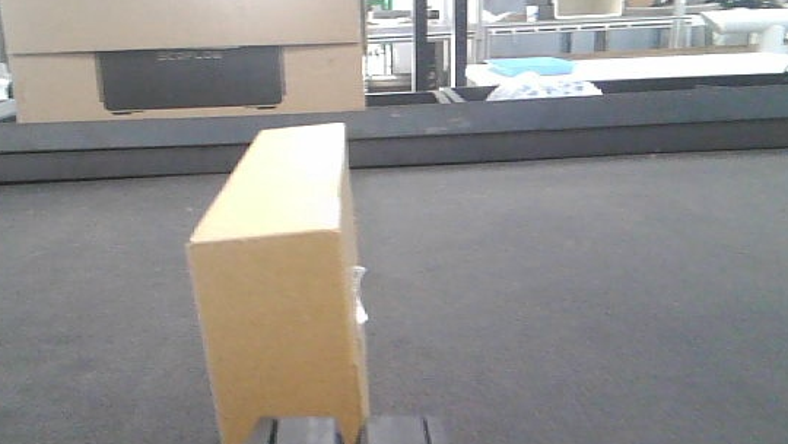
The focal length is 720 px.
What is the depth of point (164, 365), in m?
0.493
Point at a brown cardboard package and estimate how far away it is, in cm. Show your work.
Pixel: (76, 5)
Edges: (4, 36), (360, 21)
Apparent size = sqrt((360 - 4)^2 + (36 - 21)^2) = 356 px
Actual size ≈ 48.4 cm
Depth = focal length * actual size / apparent size = 720 * 48.4 / 356 = 97.9 cm
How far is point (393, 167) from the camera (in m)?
1.002
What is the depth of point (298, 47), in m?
0.979
